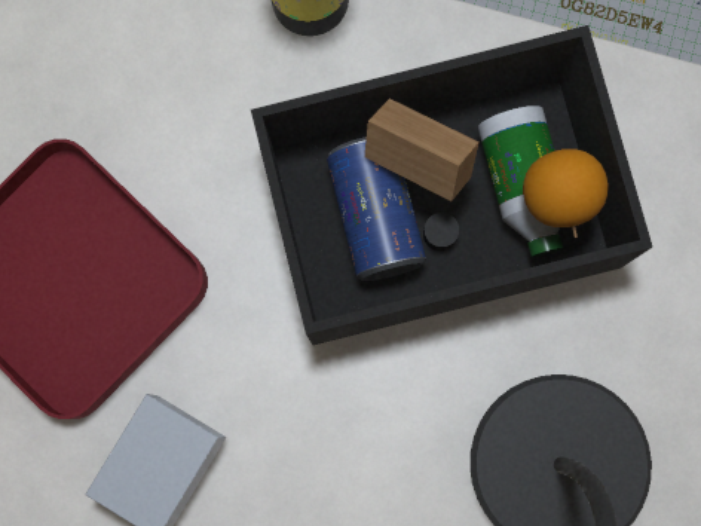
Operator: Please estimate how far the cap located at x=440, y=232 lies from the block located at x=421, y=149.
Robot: 4.4 in
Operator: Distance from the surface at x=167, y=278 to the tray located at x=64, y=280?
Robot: 3.9 in
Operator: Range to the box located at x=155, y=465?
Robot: 38.4 in
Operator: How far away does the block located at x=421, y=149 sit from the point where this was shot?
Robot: 37.3 in
